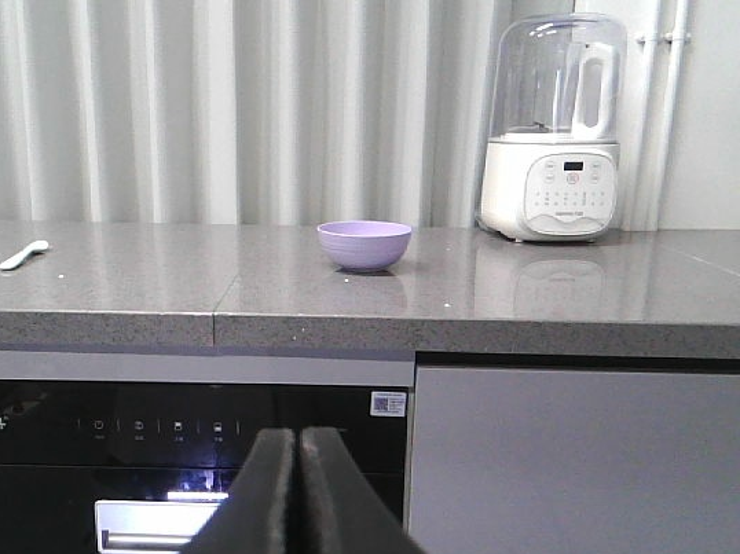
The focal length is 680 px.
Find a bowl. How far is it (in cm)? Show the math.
Position in the image: (359, 246)
Opposite edges: (321, 246), (406, 246)
Apparent size = 406 - 321 = 85 px
Physical size: about 11.7 cm
Depth = focal length * physical size / apparent size = 680 * 11.7 / 85 = 93.6 cm
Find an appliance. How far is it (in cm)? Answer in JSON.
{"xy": [552, 150], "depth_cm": 110.9}
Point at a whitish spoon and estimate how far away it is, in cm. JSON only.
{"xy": [39, 246], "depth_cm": 107.3}
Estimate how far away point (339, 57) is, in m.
1.29
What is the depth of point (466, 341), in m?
0.75
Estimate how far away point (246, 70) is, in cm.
131.2
